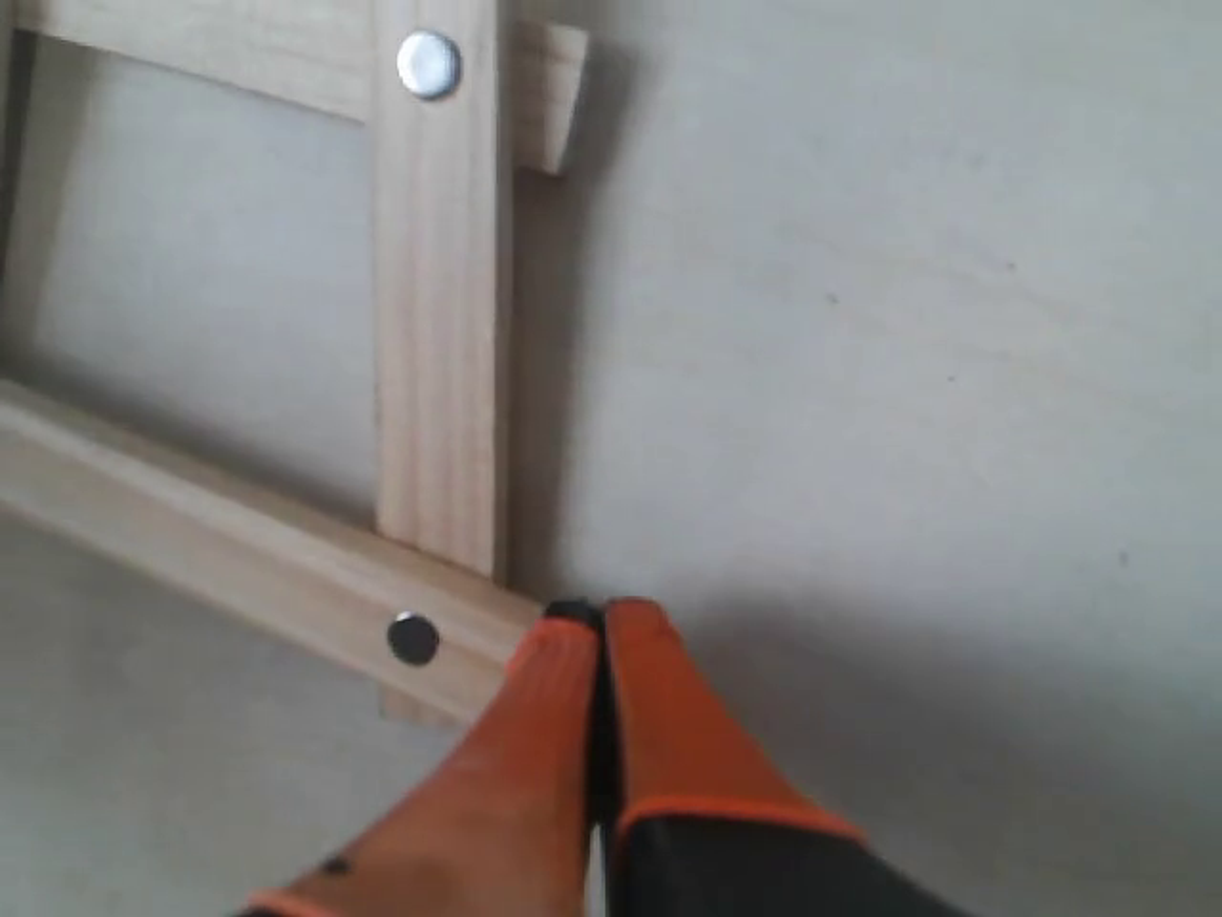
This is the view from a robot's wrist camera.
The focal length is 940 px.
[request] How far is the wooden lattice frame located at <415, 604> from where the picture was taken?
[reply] The wooden lattice frame located at <415, 604> sits about 12.9 cm away.
